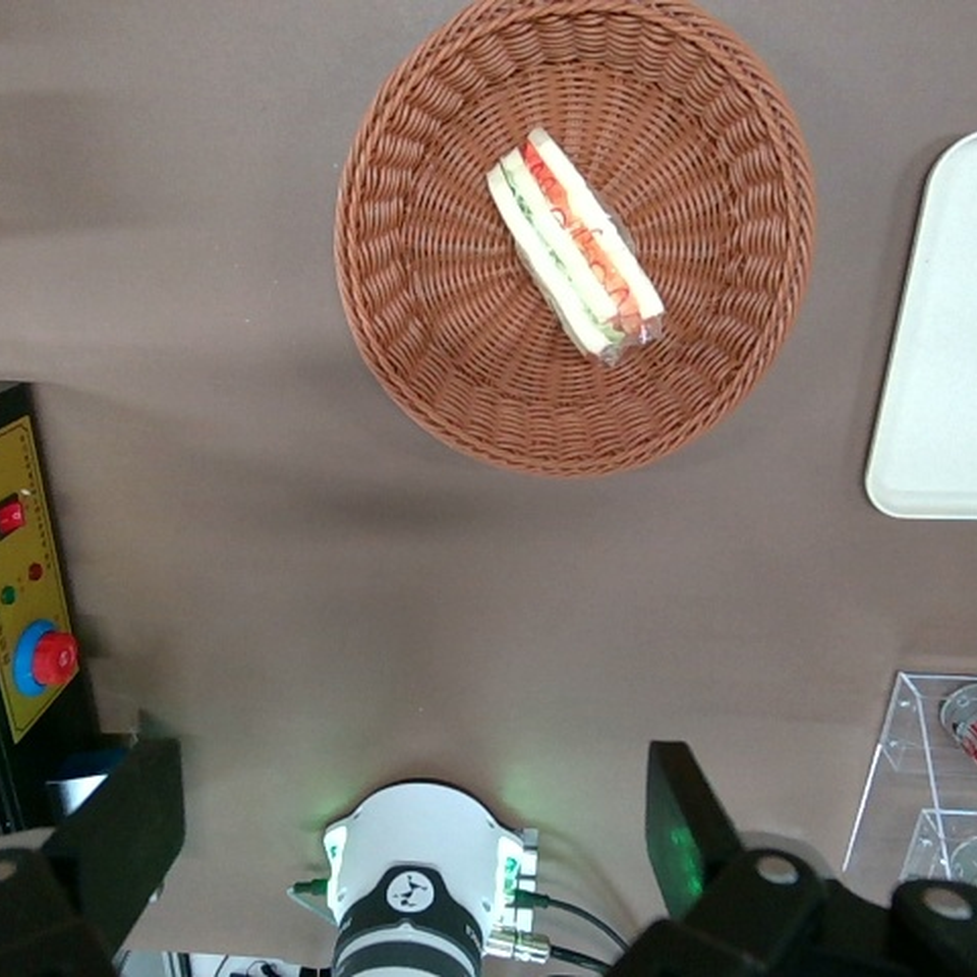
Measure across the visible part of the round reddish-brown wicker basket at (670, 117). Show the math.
Actual span ≈ 28.9 cm
Edges: (336, 238), (811, 238)
Span in pixels = 811 − 336 = 475 px
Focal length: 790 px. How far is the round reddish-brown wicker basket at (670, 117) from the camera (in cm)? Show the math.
Distance = focal length × actual span / span in pixels = 790 × 28.9 / 475 = 48.1 cm
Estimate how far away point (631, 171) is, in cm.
49.7
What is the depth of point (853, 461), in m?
0.59
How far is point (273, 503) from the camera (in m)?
0.62
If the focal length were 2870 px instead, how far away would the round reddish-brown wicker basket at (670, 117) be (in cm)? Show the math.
Distance = focal length × actual span / span in pixels = 2870 × 28.9 / 475 = 174.6 cm
